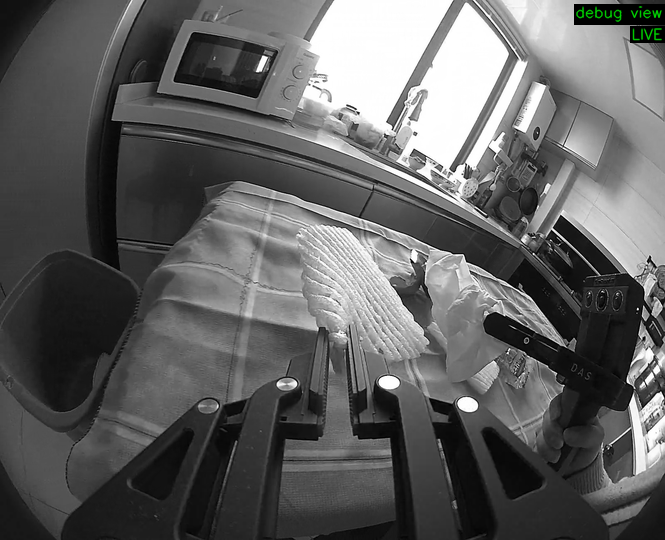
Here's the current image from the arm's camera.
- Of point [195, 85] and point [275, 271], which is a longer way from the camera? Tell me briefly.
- Of point [195, 85] and point [275, 271], the one farther from the camera is point [195, 85].
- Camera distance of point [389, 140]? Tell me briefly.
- Point [389, 140] sits 116.7cm from the camera.
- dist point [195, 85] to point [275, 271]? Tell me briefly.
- distance from point [195, 85] to point [275, 271] is roughly 66.7cm
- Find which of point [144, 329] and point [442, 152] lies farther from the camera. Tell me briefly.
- Of point [144, 329] and point [442, 152], the camera is farther from point [442, 152].
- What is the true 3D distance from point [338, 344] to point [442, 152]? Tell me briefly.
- In the real scene, point [338, 344] and point [442, 152] are separated by 189.4cm, point to point.
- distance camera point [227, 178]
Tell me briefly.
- The range from the camera to point [227, 178] is 55.6cm.
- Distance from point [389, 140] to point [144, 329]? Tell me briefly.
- The real-world distance between point [144, 329] and point [389, 140] is approximately 130.5cm.
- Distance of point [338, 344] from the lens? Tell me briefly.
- Along the camera's viewing axis, point [338, 344] is 11.4cm out.
